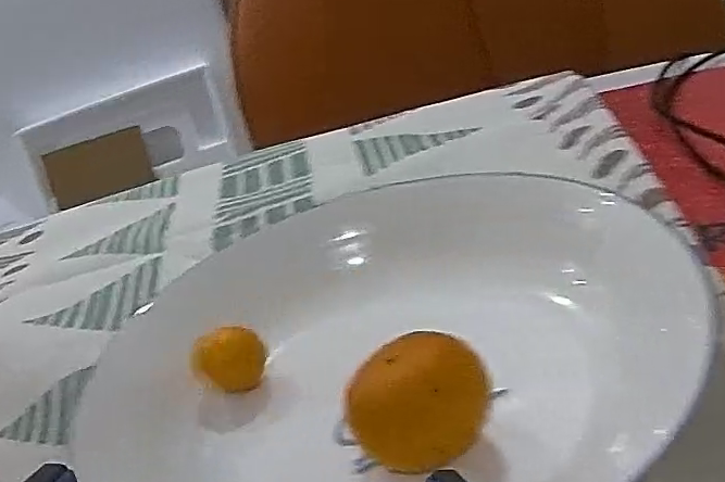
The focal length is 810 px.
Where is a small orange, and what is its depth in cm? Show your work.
Position in the image: (230, 356)
Opposite edges: (189, 359), (267, 359)
Apparent size = 267 − 189 = 78 px
Physical size ≈ 2.9 cm
Distance from the camera = focal length × physical size ÷ apparent size = 810 × 2.9 ÷ 78 = 30.1 cm
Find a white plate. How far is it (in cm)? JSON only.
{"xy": [582, 245], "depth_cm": 26.4}
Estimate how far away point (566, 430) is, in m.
0.224
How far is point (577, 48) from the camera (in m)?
0.707
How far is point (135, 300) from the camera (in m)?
0.399
